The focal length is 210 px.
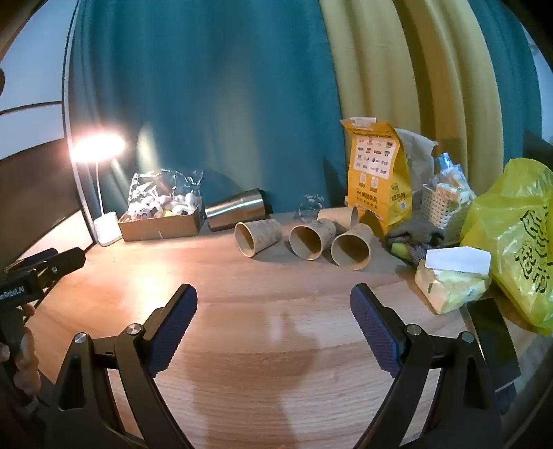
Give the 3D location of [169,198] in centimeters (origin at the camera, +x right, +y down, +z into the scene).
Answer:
(-30.1, -8.1, 54.8)

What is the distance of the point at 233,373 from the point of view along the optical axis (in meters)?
0.209

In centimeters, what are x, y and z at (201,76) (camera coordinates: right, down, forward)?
(-20.0, -40.5, 44.5)

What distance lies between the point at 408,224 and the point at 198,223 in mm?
512

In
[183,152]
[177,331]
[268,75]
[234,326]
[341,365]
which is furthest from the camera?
[183,152]

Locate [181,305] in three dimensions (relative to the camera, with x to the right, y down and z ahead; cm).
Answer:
(-4.4, 3.7, 8.9)

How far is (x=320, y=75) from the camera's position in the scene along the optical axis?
1.536 ft

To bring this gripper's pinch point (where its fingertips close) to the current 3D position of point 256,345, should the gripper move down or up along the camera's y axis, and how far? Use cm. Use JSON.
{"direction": "down", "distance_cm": 11.9}

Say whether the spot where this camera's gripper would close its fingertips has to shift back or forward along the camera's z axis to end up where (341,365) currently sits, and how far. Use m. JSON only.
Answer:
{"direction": "forward", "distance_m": 0.077}

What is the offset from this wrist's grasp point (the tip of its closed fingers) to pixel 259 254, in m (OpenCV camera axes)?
(-0.034, 0.022, 0.317)

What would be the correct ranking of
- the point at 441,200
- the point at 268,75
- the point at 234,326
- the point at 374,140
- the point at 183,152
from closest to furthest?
1. the point at 234,326
2. the point at 441,200
3. the point at 374,140
4. the point at 268,75
5. the point at 183,152

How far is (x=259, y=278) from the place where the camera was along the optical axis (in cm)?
37.4

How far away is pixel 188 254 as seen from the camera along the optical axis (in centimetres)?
46.2

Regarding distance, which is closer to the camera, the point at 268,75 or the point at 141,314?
the point at 141,314

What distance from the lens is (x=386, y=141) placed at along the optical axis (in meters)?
0.369

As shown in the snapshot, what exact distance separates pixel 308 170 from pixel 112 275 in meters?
0.589

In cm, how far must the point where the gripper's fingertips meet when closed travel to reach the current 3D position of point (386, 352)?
7.9

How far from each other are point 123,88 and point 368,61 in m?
0.703

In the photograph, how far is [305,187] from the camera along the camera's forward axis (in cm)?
60.9

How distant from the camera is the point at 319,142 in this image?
0.560 metres

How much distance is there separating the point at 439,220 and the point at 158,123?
2.441 feet

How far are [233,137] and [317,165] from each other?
24.8cm

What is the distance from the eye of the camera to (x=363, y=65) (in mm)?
428

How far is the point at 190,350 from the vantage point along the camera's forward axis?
238mm

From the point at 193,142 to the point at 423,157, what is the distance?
595 mm

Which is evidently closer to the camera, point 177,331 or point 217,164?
point 177,331

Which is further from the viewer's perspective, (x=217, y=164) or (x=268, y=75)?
(x=217, y=164)
